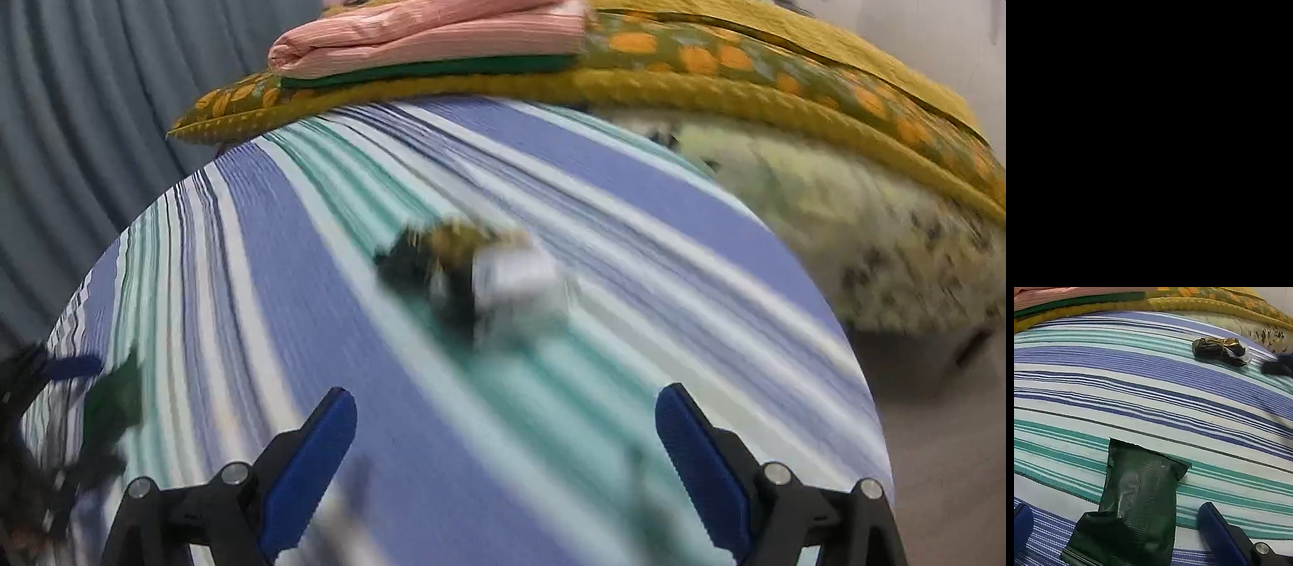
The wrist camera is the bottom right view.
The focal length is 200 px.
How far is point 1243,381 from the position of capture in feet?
0.779

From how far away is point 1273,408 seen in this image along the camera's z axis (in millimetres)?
211

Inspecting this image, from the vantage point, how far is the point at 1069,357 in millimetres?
220

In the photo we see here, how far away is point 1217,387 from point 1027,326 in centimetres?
33.4

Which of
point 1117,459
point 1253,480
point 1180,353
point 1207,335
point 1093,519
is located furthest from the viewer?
point 1207,335

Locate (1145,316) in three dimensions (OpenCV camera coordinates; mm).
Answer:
(-6, -217, 357)

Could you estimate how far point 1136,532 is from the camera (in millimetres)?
90

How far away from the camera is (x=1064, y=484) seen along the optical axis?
113 mm

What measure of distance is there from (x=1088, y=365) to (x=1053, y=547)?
183 mm

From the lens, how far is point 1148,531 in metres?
0.092

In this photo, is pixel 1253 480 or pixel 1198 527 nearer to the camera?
pixel 1198 527

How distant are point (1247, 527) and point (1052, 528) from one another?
4.88 inches

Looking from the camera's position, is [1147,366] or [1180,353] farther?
[1180,353]

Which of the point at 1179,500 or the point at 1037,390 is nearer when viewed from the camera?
the point at 1179,500

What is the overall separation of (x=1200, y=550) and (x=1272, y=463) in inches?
4.06

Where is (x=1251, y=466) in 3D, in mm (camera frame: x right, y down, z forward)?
(80, 29, 148)

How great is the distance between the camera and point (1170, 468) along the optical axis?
0.392ft

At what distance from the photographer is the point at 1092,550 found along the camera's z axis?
0.085 m

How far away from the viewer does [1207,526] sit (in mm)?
99

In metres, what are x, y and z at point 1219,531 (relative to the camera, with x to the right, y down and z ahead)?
(0.035, 0.049, 0.086)

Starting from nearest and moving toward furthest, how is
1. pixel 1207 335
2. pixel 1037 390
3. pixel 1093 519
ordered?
pixel 1093 519
pixel 1037 390
pixel 1207 335

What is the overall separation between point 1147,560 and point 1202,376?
19.5cm

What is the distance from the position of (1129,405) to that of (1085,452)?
0.192 ft
